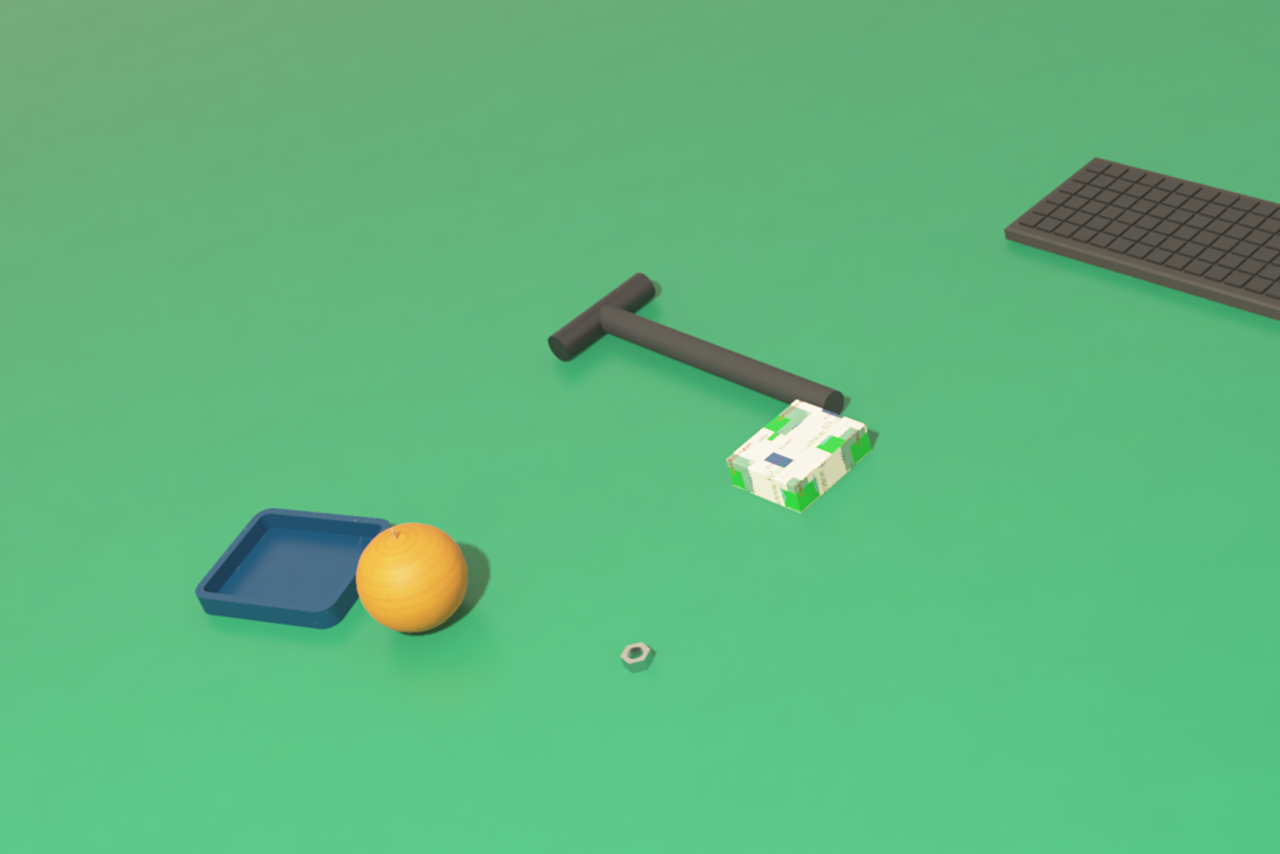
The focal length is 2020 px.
[request] Find the distance between the hammer at column 683, row 347 and the camera.
[reply] 5.7 ft
[request] The spot at pixel column 637, row 555: more than 3 ft from the lens or not? Reply YES or NO.
[reply] YES
[request] Say the depth of the box at column 799, row 455.
[reply] 5.1 ft
[request] Quick sanity check: the tray at column 290, row 568 more than 4 ft out from the camera? Reply YES or NO.
[reply] YES
[request] Checking: how far is the spot at pixel column 1154, row 527 from my camera right now?
[reply] 4.7 ft
